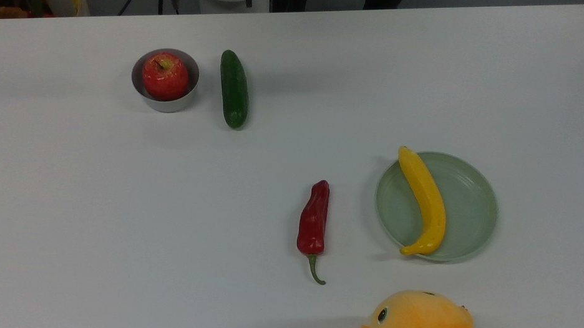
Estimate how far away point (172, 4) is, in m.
0.699
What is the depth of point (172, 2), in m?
0.696
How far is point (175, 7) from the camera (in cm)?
70.6
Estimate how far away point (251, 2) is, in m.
0.703
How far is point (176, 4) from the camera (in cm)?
70.4
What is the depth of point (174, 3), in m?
0.699
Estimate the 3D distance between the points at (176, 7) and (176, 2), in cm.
1.0
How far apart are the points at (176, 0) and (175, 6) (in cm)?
0.8
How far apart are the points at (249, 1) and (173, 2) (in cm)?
9.6
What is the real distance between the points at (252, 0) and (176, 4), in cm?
9.6
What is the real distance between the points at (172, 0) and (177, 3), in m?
0.010
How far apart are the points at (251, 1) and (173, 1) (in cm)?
9.8
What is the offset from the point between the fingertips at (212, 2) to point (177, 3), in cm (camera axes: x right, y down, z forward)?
-4.3, 0.5, -0.9
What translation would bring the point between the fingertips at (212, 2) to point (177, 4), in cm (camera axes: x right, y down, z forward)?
-4.3, 0.7, -0.9
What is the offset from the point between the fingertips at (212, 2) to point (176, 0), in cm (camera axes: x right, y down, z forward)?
-4.4, 0.1, -0.9
